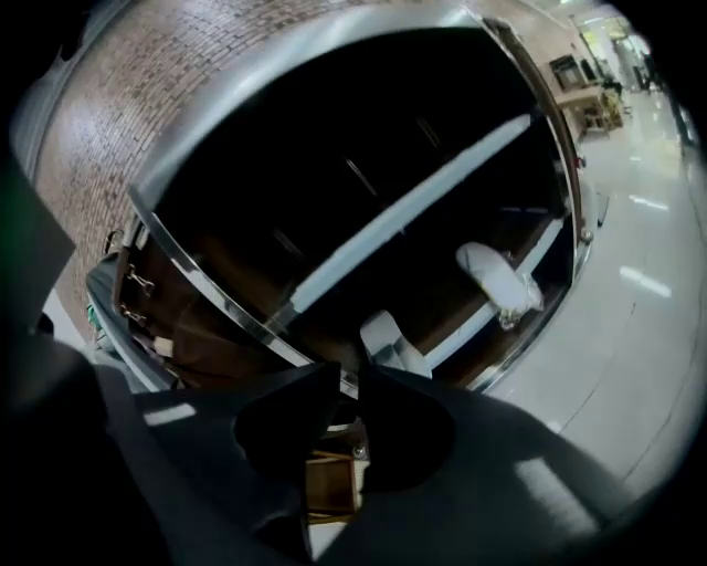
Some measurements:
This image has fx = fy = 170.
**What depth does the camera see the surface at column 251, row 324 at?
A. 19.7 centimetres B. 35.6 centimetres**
A.

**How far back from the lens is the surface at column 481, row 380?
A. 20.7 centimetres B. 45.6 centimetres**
B.

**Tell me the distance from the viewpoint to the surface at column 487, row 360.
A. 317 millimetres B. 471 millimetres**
B.

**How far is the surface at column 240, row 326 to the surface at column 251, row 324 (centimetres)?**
1.9 centimetres

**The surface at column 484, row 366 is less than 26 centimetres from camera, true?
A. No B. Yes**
A.

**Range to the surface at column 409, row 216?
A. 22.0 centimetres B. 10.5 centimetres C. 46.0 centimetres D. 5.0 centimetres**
A.

